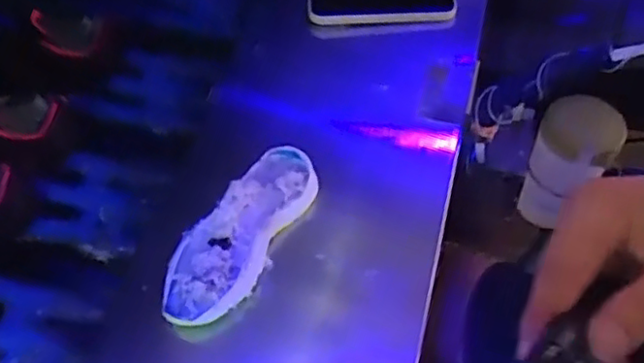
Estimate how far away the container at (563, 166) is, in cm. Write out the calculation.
Endpoints: (601, 99), (528, 222)
Real span ≈ 14.2 cm
Apparent span = √((601 - 528)² + (222 - 99)²) = 143 px
Focal length ≈ 650 px
Depth = focal length · real span / apparent span = 650 · 14.2 / 143 = 64.5 cm
